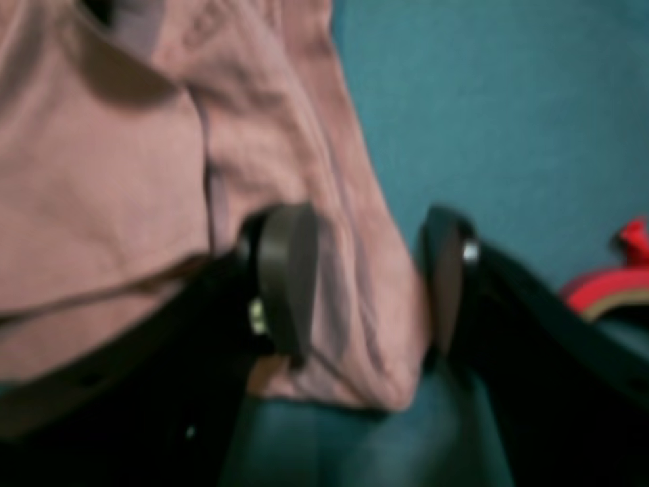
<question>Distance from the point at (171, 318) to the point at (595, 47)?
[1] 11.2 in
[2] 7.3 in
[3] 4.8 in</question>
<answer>3</answer>
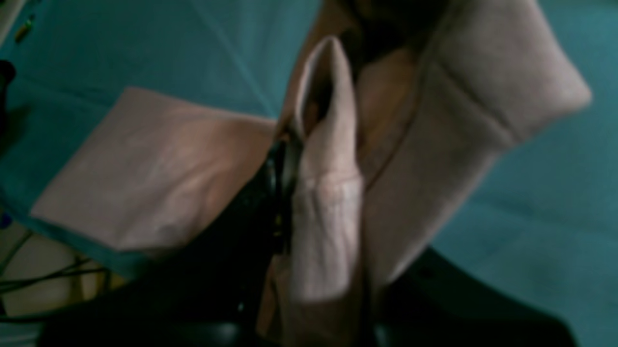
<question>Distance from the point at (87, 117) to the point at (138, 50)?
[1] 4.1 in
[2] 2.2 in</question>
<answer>1</answer>
